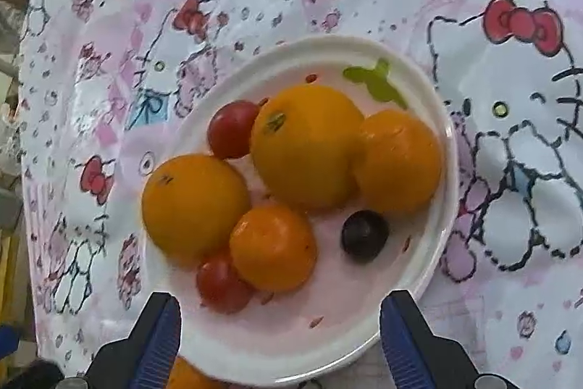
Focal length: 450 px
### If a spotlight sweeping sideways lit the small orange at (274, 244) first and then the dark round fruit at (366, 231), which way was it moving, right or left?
Right

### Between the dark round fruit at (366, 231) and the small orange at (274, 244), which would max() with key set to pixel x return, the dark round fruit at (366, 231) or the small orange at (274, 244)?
The dark round fruit

